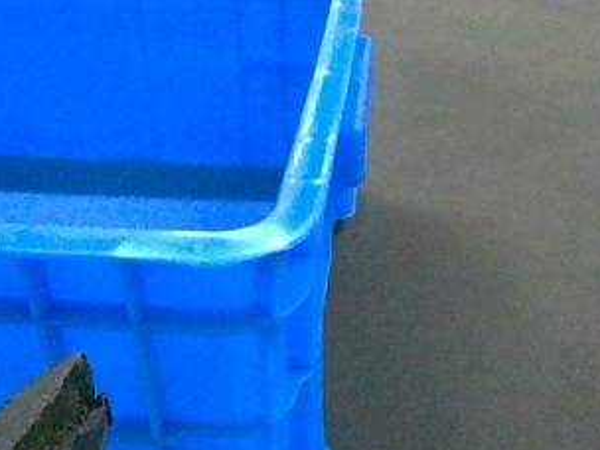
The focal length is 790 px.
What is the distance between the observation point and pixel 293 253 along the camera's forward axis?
9.00 inches

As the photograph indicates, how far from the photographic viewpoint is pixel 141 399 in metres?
0.250

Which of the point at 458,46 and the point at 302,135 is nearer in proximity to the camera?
the point at 302,135

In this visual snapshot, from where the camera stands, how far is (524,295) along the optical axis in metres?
0.460

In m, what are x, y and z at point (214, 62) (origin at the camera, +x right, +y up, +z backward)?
(-0.055, 0.106, -0.514)

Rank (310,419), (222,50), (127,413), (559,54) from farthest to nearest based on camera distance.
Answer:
(559,54) → (222,50) → (310,419) → (127,413)

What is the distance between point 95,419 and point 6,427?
0.013 m

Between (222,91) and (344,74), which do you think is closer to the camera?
(344,74)

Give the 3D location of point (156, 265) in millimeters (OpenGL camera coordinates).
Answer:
(-39, -11, -220)

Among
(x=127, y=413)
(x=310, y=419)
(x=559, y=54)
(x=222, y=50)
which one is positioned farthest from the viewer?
(x=559, y=54)

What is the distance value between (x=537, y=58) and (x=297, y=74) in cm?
38.5

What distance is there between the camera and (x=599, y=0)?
95.3 cm

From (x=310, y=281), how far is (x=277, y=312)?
0.021 m

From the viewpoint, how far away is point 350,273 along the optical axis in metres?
0.481

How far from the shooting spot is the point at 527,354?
41.6 cm

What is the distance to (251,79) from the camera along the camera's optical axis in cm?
51.8

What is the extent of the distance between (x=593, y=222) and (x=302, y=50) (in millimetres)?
228

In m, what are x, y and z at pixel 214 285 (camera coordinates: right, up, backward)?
(-0.024, -0.017, -0.223)

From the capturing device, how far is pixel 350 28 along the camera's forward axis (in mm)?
352

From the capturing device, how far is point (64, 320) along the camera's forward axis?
23.1 cm

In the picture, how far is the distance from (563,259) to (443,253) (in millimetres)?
76

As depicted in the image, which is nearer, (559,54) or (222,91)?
(222,91)

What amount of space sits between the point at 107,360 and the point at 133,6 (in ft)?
1.044
